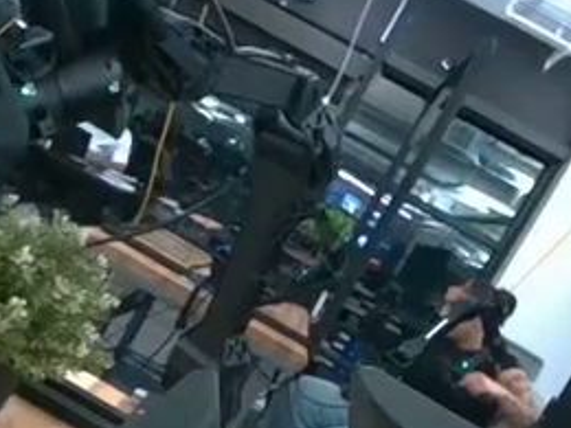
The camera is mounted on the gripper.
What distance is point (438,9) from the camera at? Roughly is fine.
4.8 m.
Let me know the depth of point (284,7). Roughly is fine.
4.9 m.
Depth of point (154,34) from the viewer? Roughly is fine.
0.5 m.
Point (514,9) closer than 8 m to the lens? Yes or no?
Yes.
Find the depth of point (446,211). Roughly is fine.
4.9 m.
